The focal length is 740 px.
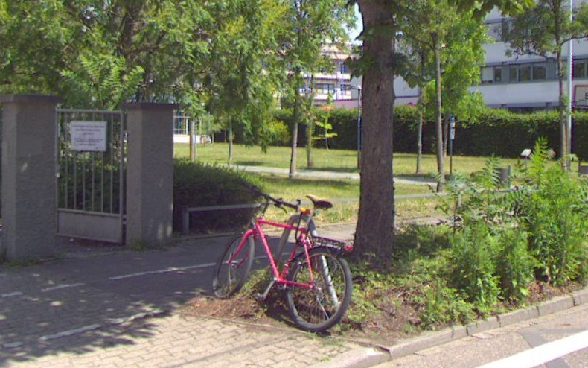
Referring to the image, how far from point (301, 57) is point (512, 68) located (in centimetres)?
4086

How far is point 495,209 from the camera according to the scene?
7.73 m

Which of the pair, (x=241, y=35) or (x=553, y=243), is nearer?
(x=553, y=243)

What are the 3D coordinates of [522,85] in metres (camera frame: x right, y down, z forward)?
(16.22, -6.84, 53.79)

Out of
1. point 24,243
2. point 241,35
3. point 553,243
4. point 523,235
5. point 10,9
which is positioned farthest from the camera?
point 241,35

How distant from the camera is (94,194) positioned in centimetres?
1022

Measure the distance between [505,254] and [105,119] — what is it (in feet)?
18.5

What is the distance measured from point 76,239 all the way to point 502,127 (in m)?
41.2

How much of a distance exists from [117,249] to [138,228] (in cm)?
39

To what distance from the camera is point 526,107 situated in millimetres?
56461

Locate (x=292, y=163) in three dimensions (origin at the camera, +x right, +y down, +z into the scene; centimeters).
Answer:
(-9, -66, 2453)

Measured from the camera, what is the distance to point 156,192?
985 cm

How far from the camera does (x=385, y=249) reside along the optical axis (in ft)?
22.9

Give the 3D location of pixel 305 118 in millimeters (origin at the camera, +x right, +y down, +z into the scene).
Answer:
(242, -1414, 16562)

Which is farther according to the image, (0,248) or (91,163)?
(91,163)

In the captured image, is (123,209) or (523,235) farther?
(123,209)

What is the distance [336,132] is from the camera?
5190 cm

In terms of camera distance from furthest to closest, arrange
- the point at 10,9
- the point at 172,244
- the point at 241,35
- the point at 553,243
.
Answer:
the point at 241,35
the point at 10,9
the point at 172,244
the point at 553,243

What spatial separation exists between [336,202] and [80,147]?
534 centimetres

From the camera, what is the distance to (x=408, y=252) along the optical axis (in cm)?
740

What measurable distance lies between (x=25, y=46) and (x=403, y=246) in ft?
28.1

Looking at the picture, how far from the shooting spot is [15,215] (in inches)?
335

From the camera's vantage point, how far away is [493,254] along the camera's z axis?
6734 millimetres
